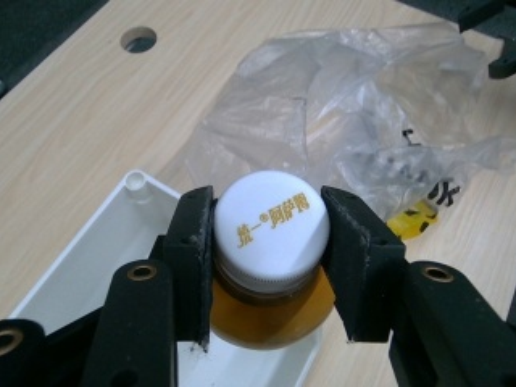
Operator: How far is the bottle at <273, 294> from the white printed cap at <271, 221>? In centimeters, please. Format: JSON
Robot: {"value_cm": 2.0}
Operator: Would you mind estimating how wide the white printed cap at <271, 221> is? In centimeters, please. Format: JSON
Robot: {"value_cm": 3.0}
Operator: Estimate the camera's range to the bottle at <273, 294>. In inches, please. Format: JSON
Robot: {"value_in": 3.7}
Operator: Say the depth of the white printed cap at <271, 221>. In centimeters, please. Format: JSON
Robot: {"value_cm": 9.2}
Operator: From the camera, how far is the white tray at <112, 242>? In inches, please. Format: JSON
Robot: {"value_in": 12.6}
